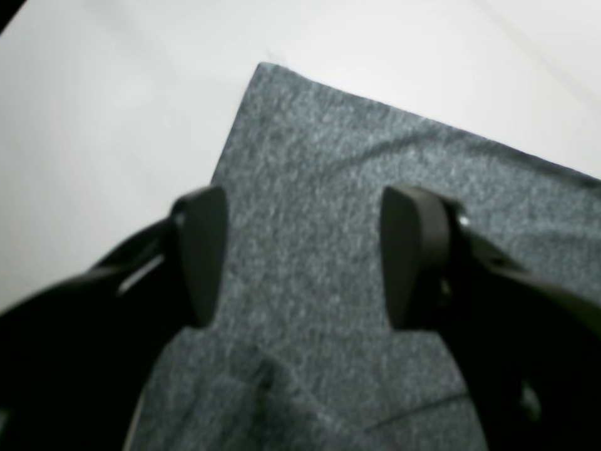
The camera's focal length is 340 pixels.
The camera sees the surface at (146,22) at a depth of 240 millimeters.
The surface at (297,300) is at a depth of 196 millimeters.
From where the picture was taken, the surface at (251,347) is about 184 millimeters away.
A straight line from the surface at (454,372) to the surface at (269,429) would be 116 millimeters long.
